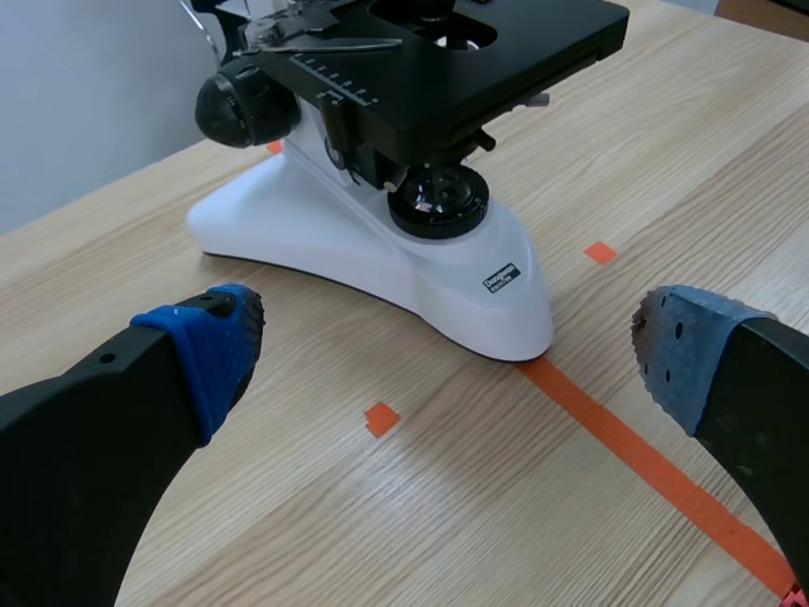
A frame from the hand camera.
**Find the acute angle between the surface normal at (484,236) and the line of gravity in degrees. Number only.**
39

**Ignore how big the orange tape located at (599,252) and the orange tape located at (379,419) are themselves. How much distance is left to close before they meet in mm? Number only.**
196

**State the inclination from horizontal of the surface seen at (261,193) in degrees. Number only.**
22

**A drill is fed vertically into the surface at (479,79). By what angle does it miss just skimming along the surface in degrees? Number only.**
86

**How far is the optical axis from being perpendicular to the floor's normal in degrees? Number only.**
51

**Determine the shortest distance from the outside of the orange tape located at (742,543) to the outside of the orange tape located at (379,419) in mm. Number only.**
86

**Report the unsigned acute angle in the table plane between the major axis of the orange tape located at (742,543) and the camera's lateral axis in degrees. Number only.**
52

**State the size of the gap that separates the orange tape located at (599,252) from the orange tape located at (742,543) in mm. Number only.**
102

